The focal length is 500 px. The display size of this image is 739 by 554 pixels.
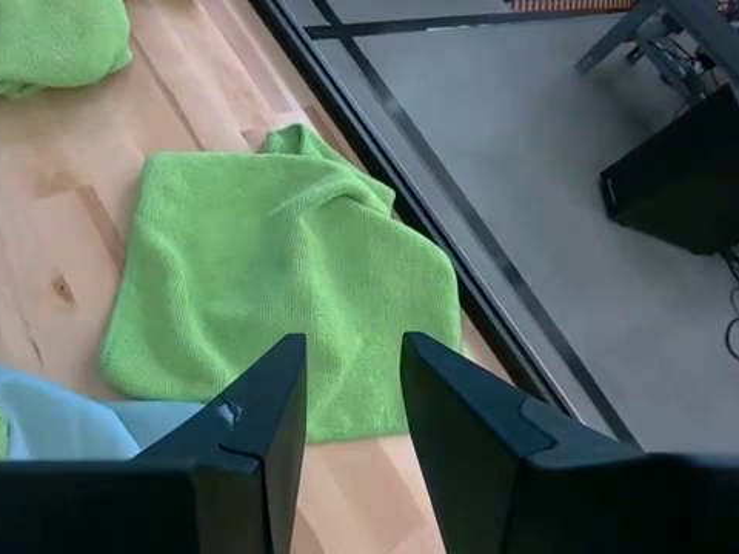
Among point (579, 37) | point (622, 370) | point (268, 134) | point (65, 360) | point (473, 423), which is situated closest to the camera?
point (473, 423)

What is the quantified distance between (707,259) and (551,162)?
0.87 m

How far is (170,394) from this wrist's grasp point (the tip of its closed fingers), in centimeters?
21.9

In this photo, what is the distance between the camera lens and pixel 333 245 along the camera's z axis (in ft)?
1.21

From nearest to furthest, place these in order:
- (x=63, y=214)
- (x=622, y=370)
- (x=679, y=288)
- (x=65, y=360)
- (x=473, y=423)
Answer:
(x=473, y=423) → (x=65, y=360) → (x=63, y=214) → (x=622, y=370) → (x=679, y=288)

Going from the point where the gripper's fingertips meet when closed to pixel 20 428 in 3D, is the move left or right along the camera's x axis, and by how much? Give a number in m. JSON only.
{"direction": "left", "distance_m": 0.178}

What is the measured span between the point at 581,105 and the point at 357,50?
1.20m

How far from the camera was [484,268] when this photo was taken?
5.679ft

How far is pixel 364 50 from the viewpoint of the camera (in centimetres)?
197.0

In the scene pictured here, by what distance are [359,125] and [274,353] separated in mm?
404

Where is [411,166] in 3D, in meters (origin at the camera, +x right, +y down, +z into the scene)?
(0.144, -0.388, 1.790)

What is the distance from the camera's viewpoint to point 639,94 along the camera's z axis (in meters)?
2.85

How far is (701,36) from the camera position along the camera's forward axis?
7.211 feet

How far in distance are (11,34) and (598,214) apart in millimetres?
2198

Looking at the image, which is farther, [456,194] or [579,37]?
[579,37]

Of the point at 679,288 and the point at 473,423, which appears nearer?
the point at 473,423

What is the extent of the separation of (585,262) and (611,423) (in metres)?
0.61

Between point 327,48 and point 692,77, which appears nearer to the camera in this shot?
point 327,48

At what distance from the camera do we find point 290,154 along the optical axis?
413 mm

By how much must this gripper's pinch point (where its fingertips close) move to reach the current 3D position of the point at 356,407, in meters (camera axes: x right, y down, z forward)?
(-0.009, 0.072, 0.239)

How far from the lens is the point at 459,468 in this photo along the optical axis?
79mm

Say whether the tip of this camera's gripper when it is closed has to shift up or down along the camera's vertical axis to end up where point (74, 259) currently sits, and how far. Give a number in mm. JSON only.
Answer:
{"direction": "up", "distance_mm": 30}

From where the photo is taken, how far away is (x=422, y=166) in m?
1.81

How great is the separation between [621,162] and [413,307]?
2.09 metres

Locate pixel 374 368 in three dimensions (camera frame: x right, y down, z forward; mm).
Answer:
(3, 67, 370)

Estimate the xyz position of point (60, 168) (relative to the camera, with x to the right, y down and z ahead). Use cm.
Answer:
(-21.5, -7.6, 32.9)

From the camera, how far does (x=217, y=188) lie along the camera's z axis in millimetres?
366
